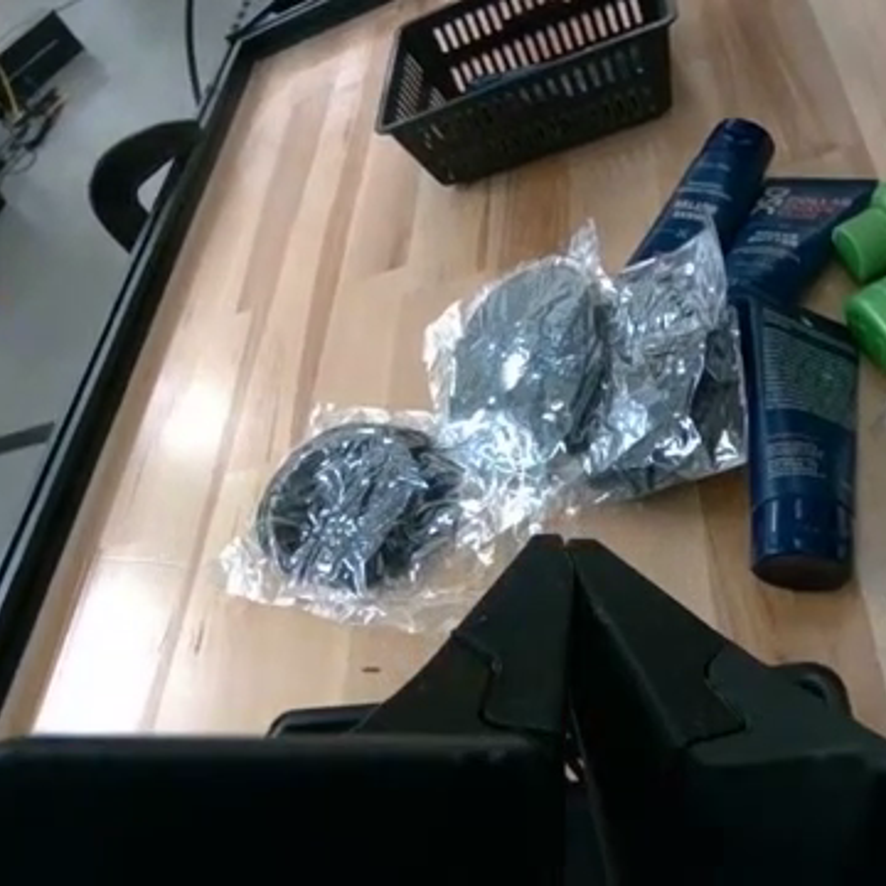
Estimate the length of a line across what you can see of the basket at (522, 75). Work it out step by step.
Actual span ≈ 15.6 cm
Opposite edges: (385, 92), (670, 92)
Apparent span = 670 - 385 = 285 px
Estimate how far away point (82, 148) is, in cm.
340.9
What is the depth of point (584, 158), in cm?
41.4
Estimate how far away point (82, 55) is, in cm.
417.0
